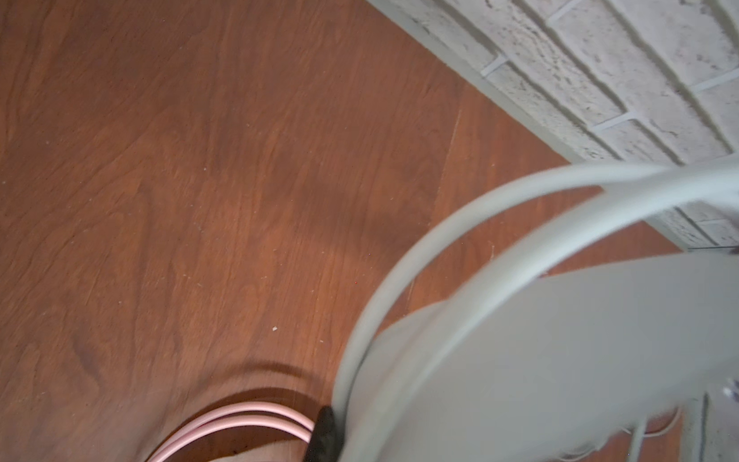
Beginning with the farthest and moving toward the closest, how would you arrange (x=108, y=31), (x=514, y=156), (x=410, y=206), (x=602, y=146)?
(x=602, y=146) > (x=514, y=156) > (x=410, y=206) > (x=108, y=31)

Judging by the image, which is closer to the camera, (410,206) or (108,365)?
(108,365)

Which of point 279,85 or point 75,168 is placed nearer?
point 75,168

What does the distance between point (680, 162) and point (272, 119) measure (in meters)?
0.551

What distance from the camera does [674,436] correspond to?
1.740 feet

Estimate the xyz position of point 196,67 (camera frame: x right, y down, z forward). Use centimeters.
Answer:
(-14.0, -12.3, 23.8)

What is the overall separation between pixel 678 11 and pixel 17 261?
55.8 cm

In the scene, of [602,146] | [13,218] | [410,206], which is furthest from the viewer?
[602,146]

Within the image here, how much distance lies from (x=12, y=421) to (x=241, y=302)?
152mm

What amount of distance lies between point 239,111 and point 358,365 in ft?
0.773

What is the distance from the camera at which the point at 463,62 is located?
0.396m

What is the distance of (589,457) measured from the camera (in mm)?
425

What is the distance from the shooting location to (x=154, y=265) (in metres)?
0.211

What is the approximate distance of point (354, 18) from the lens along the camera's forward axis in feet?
1.023

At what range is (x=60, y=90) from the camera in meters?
0.196

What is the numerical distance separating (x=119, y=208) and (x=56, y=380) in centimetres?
11.4

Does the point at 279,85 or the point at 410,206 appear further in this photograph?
the point at 410,206

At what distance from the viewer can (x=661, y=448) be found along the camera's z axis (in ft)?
1.667

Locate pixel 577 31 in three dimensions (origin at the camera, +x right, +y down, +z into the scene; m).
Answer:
(0.212, -0.191, 0.342)

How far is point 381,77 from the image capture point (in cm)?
32.1

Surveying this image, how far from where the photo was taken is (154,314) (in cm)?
20.8

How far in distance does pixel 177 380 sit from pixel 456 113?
369mm

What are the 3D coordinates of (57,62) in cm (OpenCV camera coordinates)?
(-21.7, -11.0, 19.7)
